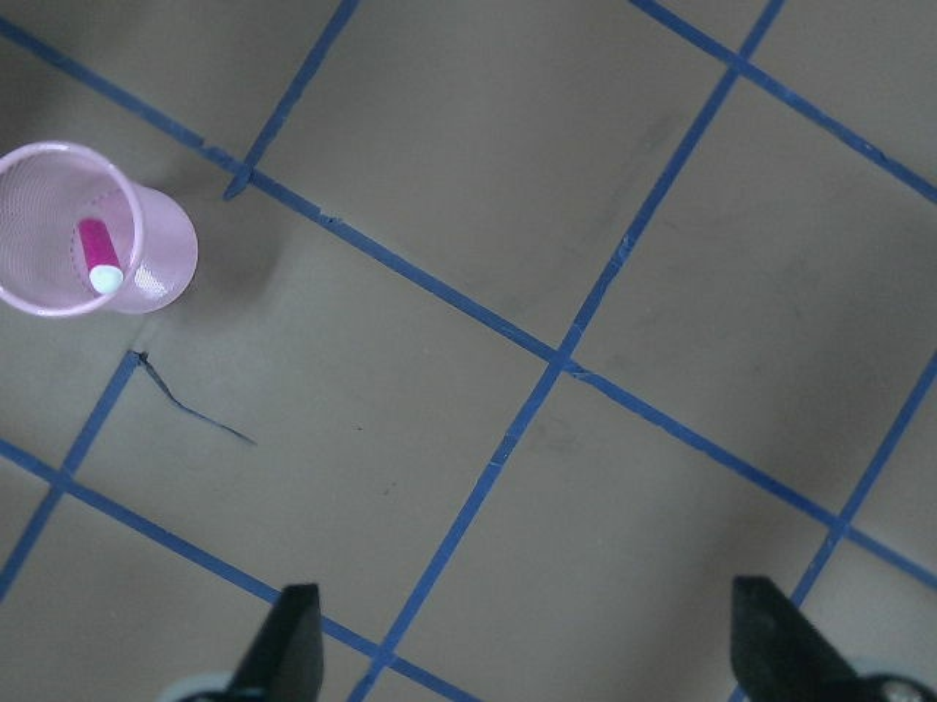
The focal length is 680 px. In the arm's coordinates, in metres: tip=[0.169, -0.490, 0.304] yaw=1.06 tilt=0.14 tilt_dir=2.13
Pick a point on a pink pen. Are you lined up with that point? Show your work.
Pink pen: at (106, 274)
Where the gripper would land: (460, 441)
Error right in the image ≈ -0.179 m
Error up in the image ≈ 0.103 m
Image right, in the arm's axes = (cos(yaw), sin(yaw)) = (cos(1.06), sin(1.06)) = (0.489, 0.872)
Image up, in the arm's axes = (-sin(yaw), cos(yaw)) = (-0.872, 0.489)
Move = error right · image right + error up · image up = -0.179 · (0.489, 0.872) + 0.103 · (-0.872, 0.489) = (-0.177, -0.106) m
Target = tip + move = (0.169, -0.490) + (-0.177, -0.106) = (-0.008, -0.596) m
Distance to move = √((-0.177)² + (-0.106)²) = 0.206 m
Lined up (within 0.02 m)? 0.206 ≥ 0.02, so no
